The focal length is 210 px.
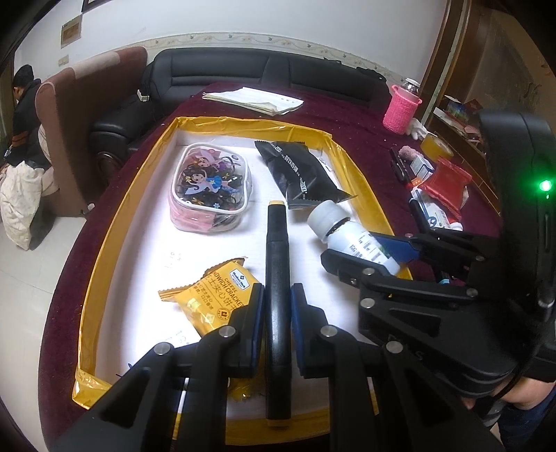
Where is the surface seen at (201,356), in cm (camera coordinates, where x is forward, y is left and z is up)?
(6.3, 2.7, -4.3)

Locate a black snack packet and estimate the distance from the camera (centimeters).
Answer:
(299,171), 21.0 centimeters

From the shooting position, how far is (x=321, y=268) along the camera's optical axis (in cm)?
17.7

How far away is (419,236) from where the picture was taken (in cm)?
13.6

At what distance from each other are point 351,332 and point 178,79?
157.8 centimetres

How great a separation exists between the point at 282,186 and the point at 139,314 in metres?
0.18

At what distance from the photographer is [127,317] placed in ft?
0.38

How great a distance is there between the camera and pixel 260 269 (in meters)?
0.17

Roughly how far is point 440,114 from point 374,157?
134.6 centimetres

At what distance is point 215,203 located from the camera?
0.16 metres

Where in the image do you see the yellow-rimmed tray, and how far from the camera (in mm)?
(139,181), 155 mm

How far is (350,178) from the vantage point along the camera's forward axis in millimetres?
230

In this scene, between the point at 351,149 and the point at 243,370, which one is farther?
the point at 351,149

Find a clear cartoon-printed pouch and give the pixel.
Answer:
(209, 188)

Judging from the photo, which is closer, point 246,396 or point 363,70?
point 246,396

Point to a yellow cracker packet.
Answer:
(212, 295)

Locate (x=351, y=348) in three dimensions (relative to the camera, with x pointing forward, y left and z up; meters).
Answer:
(0.067, -0.027, -0.042)

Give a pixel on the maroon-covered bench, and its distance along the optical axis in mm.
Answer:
(365, 145), 381 mm

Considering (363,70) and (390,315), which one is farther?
(363,70)

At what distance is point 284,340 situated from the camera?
3.98 inches

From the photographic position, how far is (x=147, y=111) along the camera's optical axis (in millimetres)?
947
